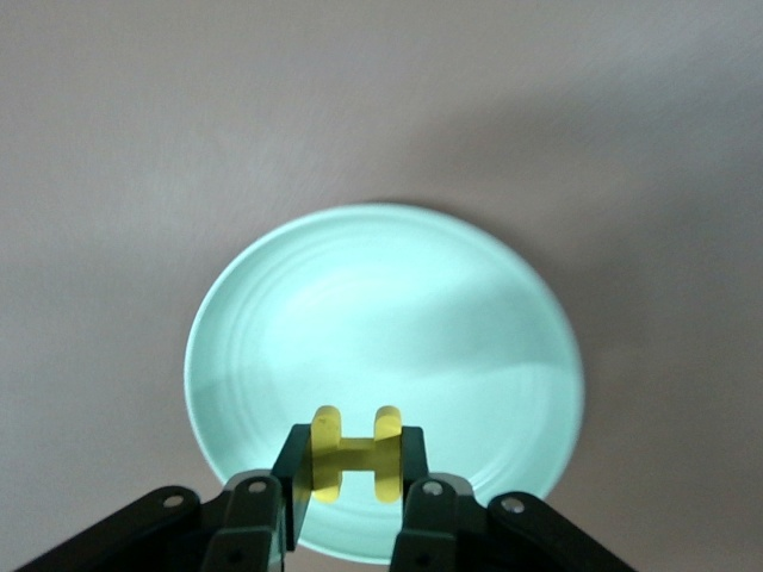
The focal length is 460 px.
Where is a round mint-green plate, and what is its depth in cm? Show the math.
Location: (361, 309)
Endpoints: (191, 332), (579, 366)
Apparent size = √((579 − 191)² + (366 − 332)²) = 389 px
Physical size ≈ 19.1 cm
Distance = focal length × physical size ÷ apparent size = 460 × 19.1 ÷ 389 = 22.6 cm
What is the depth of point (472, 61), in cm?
21.0
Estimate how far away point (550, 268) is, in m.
0.232
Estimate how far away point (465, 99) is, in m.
0.214
